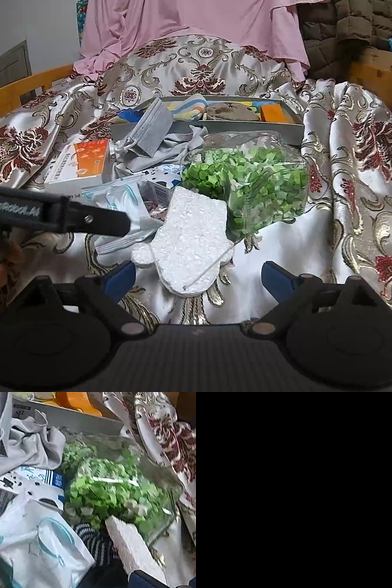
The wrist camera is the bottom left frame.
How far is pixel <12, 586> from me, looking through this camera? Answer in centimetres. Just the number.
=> 14.4
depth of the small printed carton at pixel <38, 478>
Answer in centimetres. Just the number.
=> 23.2
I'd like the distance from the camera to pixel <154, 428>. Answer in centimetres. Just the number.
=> 52.7
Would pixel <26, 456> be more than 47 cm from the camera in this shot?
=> No
